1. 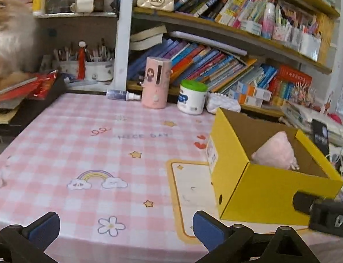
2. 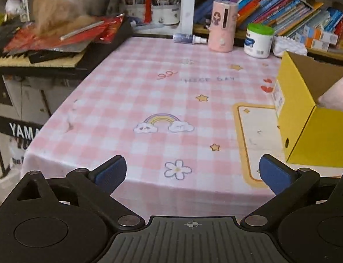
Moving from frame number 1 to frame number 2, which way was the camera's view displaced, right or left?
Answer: left
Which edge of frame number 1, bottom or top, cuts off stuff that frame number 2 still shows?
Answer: bottom
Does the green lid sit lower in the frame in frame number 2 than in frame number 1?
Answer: no
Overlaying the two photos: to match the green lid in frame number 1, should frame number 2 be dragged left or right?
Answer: left
